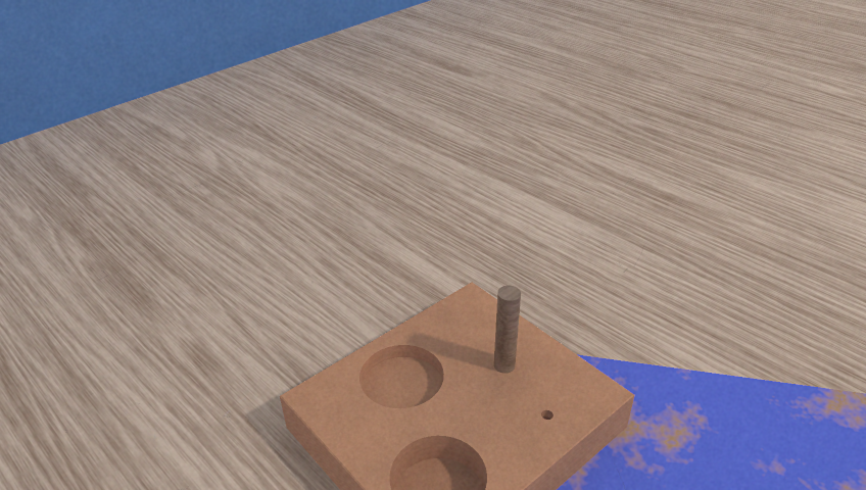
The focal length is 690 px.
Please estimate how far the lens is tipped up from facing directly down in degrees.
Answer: 53
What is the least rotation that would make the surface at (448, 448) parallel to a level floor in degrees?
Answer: 90
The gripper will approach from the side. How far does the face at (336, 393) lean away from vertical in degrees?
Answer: 90
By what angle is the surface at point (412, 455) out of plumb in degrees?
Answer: 0
